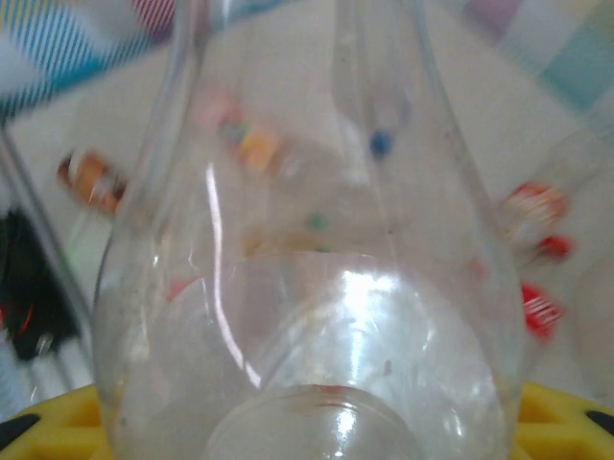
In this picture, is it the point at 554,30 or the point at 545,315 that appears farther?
the point at 554,30

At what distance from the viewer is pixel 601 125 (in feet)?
1.817

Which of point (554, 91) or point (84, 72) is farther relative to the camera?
point (84, 72)

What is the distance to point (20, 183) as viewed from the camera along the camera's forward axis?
0.517 metres

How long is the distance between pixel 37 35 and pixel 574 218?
2.604 feet

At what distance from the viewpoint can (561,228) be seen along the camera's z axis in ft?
1.595

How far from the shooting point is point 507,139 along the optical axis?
0.537 m

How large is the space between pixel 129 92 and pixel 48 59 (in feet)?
0.462

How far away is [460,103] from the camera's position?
1.841ft

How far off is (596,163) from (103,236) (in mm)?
631

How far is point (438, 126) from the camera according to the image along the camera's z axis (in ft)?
1.812

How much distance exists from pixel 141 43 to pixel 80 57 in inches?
3.99

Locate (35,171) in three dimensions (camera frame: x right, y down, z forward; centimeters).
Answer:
(-37.5, -8.5, 52.5)

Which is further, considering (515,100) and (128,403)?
(515,100)

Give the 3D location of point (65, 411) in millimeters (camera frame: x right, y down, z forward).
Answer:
(-41, 31, 64)

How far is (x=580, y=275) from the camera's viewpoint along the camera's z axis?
18.23 inches

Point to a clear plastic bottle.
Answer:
(307, 287)

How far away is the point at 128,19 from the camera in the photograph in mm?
602
